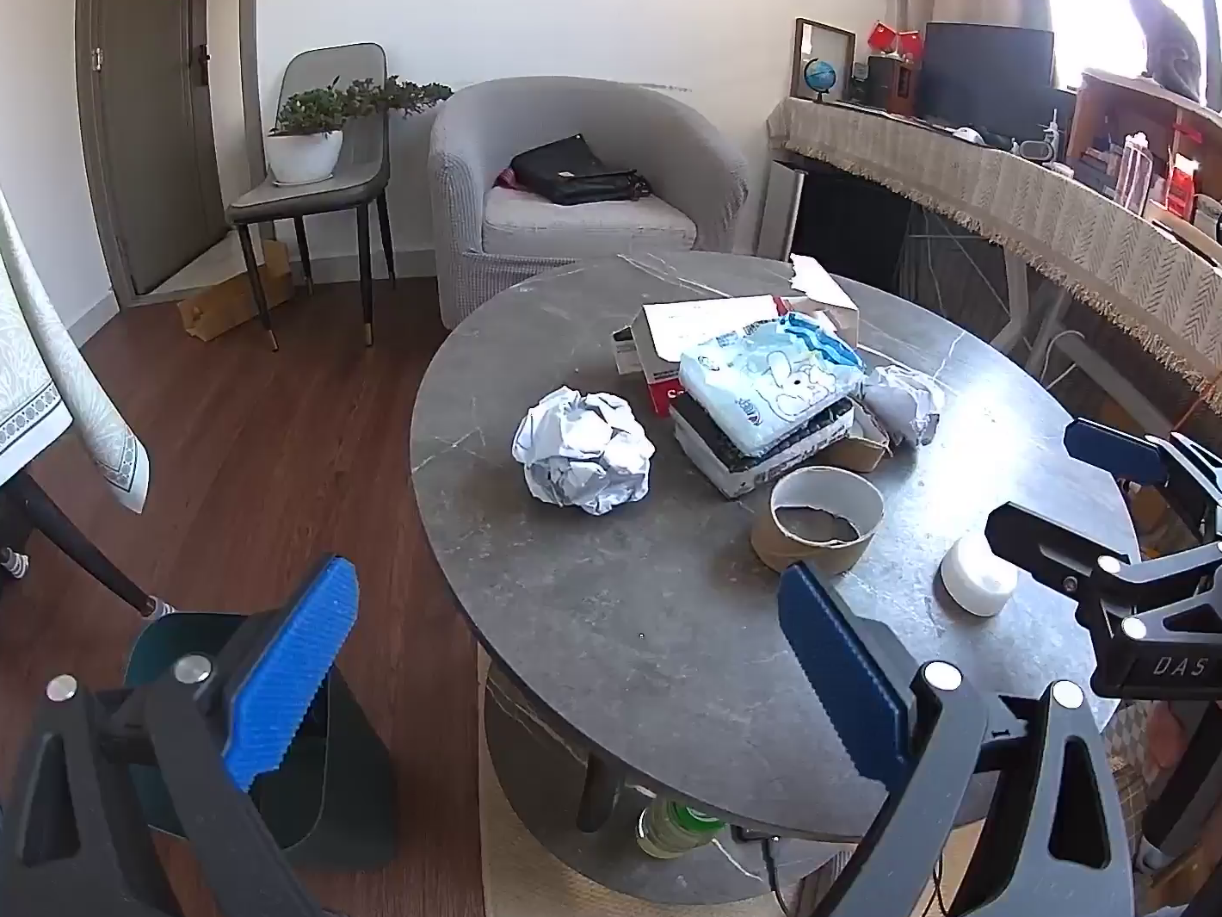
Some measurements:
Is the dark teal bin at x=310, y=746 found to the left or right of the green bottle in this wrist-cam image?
left
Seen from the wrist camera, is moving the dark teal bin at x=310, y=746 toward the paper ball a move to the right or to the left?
right
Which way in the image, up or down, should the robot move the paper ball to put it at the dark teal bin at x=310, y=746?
down
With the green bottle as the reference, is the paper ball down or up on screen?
up
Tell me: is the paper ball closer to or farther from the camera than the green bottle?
closer
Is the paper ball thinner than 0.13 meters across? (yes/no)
Yes
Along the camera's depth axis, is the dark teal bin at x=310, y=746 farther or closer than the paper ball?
farther
